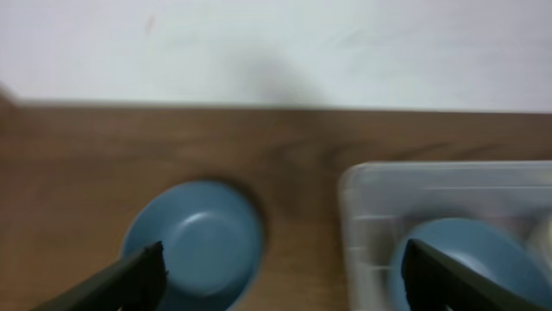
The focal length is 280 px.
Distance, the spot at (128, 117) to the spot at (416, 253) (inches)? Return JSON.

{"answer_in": 22.0}

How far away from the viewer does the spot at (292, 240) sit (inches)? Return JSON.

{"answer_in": 15.7}

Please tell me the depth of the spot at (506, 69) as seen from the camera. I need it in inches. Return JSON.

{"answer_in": 15.9}

